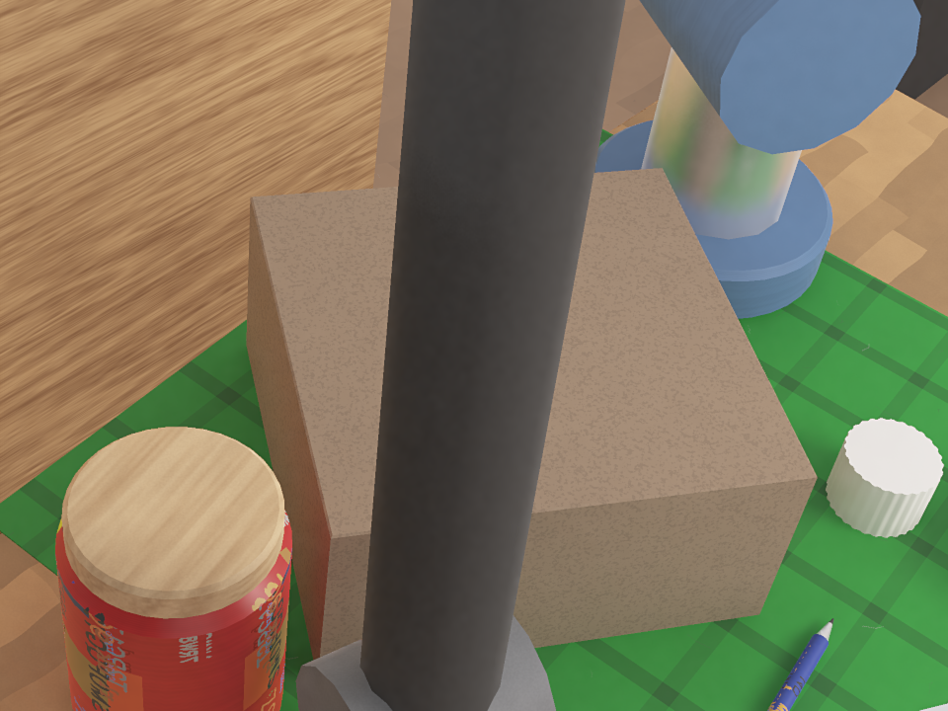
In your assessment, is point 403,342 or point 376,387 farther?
point 376,387

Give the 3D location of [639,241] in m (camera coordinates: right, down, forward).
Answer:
(0.075, -0.052, 0.732)

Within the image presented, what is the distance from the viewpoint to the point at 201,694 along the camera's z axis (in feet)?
1.90

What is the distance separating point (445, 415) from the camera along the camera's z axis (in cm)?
41.5

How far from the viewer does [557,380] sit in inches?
26.15

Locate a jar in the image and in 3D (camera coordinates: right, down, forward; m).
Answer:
(175, 576), at (-0.100, 0.074, 0.543)

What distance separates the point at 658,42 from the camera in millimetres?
2130

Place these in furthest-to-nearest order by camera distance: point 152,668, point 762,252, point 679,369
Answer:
point 762,252 → point 679,369 → point 152,668

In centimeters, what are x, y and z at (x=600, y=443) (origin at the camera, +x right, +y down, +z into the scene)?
(5.1, 3.5, 64.3)

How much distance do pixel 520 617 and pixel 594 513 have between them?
2.69 inches

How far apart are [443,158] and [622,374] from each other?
320 millimetres

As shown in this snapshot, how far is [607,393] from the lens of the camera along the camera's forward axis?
0.66m

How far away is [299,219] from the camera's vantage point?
2.344 ft

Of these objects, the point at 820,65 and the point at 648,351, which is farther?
the point at 820,65

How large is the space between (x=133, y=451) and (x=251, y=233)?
0.18 meters

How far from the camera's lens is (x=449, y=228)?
37.4cm

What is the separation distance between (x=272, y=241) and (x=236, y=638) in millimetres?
203

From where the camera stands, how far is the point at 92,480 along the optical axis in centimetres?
56.7
